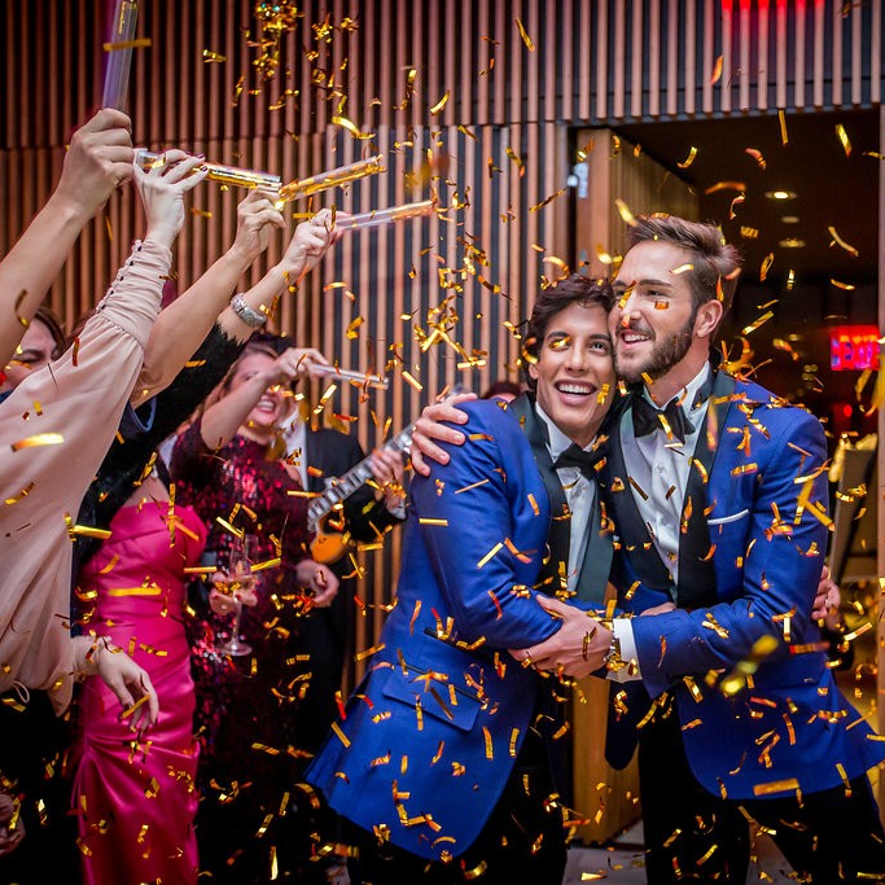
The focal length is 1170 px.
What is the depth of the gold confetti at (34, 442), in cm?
192.7
